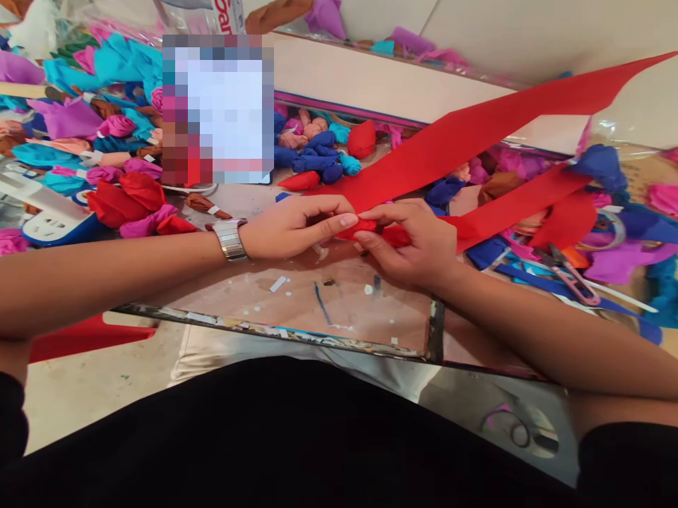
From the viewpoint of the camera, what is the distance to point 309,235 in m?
0.209

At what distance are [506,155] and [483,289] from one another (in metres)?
0.303

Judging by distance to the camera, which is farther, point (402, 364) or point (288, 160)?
point (402, 364)

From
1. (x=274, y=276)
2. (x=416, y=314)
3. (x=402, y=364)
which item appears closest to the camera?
(x=274, y=276)

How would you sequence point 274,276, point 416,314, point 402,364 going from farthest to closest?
point 402,364
point 416,314
point 274,276

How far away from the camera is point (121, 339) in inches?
24.68

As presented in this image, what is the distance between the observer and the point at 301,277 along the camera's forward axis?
0.887 feet

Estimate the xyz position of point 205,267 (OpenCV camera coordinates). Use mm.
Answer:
(-139, 18, 208)

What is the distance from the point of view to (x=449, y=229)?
21.3 cm

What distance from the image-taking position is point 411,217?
201 millimetres

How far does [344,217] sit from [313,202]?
1.45 inches

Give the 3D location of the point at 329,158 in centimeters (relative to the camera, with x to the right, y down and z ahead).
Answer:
(-1.5, -16.6, 29.5)

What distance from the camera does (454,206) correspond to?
1.158ft

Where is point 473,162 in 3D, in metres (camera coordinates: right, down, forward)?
(0.195, -0.181, 0.371)

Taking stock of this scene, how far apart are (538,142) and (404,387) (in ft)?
1.928

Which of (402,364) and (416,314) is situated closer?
(416,314)

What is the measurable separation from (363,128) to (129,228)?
35.1cm

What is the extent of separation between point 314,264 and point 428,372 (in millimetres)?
435

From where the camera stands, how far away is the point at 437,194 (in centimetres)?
32.7

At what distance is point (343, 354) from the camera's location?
0.460 meters

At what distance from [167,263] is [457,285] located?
0.290m

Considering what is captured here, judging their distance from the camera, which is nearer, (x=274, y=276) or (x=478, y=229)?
(x=274, y=276)

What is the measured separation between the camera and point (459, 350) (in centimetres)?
29.5
